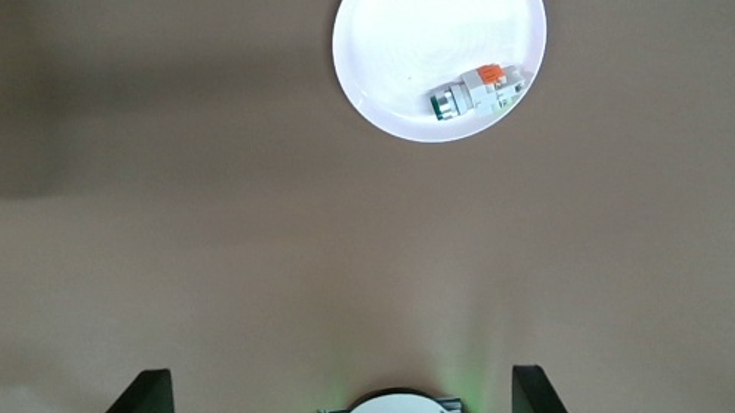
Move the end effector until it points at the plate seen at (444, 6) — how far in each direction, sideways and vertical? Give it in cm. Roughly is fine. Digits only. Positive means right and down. 7, -16
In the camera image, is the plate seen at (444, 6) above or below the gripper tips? above
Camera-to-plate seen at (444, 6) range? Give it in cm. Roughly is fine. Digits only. 49
